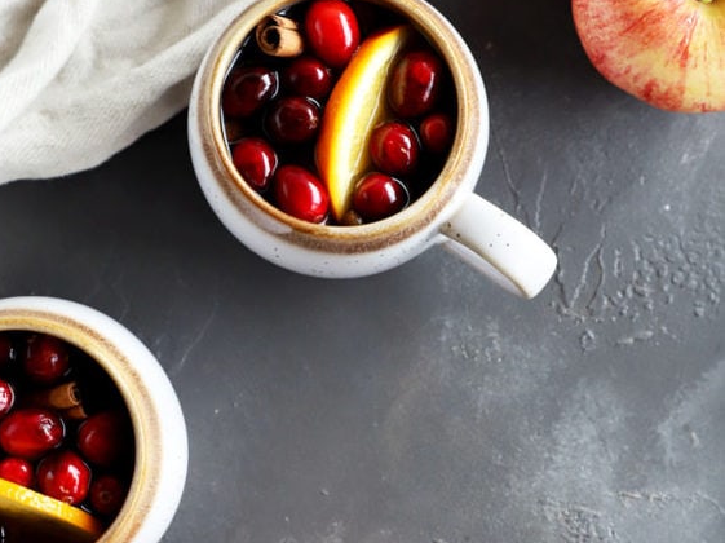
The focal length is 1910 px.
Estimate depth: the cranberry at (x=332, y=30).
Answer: The depth is 55.5 cm.
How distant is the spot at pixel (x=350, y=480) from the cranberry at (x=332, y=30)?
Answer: They're about 14.2 cm apart.
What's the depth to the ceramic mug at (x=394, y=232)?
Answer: The depth is 54.0 cm.
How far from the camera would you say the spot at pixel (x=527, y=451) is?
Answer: 59.9 cm from the camera.
